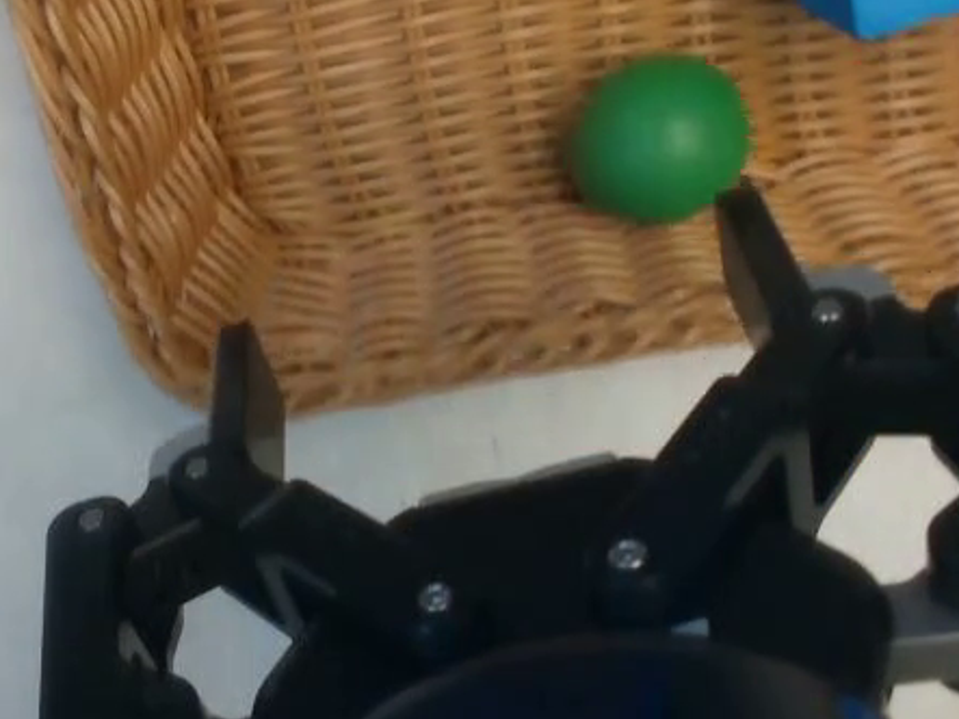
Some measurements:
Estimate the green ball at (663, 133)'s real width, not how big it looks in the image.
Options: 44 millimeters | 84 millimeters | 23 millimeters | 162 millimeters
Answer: 44 millimeters
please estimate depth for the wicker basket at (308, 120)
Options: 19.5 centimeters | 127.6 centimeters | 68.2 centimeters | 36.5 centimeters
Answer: 36.5 centimeters
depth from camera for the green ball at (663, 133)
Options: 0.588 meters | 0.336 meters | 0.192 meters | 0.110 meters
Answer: 0.336 meters
